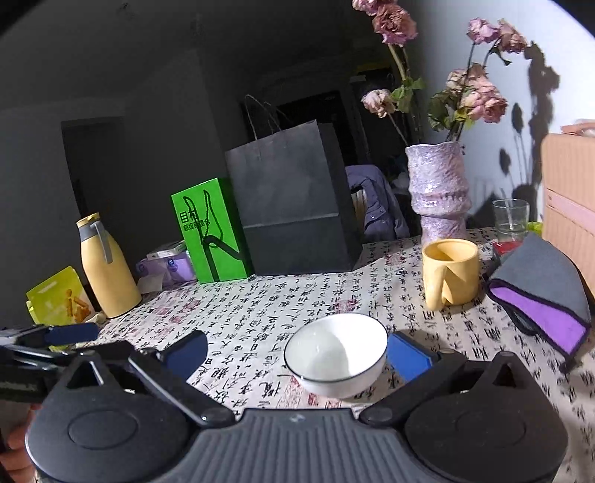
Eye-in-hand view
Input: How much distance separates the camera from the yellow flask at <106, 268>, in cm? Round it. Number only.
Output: 66
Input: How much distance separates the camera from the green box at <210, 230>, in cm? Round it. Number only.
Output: 70
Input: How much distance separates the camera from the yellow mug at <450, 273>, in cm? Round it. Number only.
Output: 36
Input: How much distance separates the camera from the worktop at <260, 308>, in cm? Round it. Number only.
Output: 54
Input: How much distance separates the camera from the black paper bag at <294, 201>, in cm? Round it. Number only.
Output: 59
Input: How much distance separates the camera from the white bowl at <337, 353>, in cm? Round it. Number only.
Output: 34
